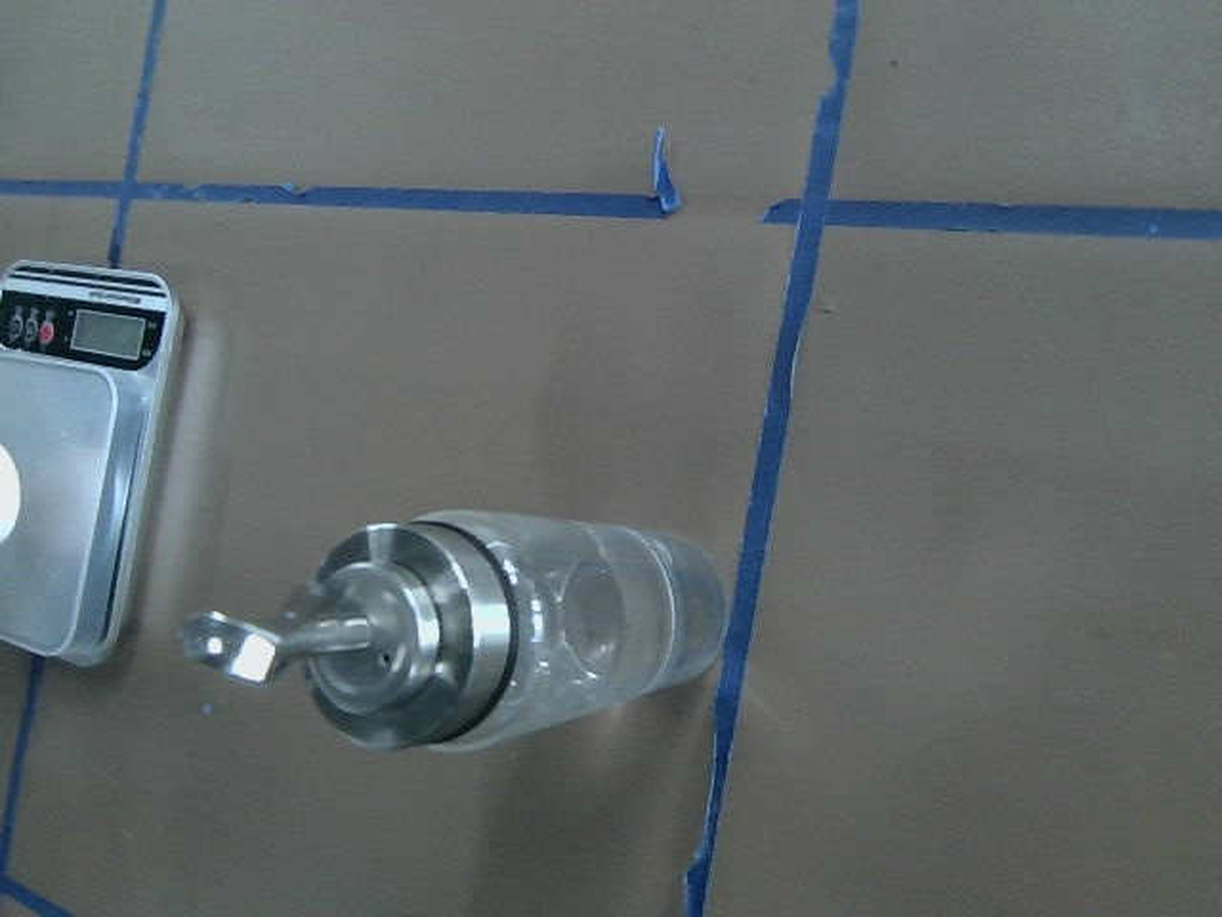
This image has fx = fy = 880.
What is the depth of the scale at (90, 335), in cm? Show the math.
Actual span: about 21.0 cm
Edge pixels: (90, 268), (90, 663)
Apparent span = 663 - 268 = 395 px
Depth = focal length * actual span / apparent span = 880 * 21.0 / 395 = 46.8 cm
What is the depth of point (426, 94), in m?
0.421
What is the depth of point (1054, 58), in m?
0.310
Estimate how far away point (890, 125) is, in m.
0.331
